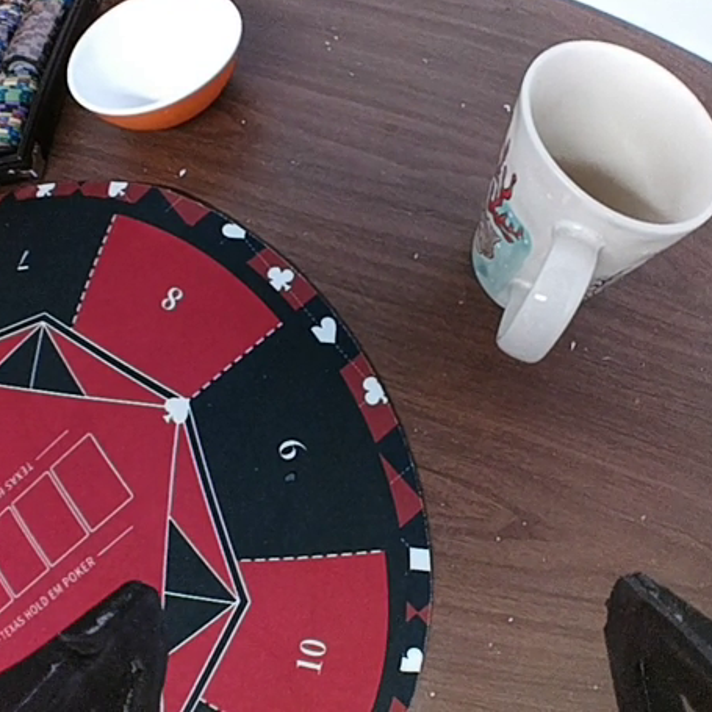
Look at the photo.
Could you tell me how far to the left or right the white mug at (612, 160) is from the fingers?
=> Right: 12 cm
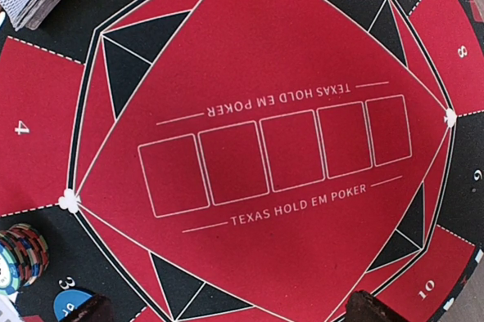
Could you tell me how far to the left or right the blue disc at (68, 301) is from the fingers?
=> Left: 12 cm
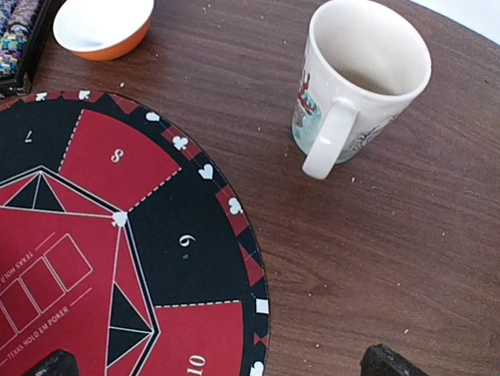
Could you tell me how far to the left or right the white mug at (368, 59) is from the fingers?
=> Right: 13 cm
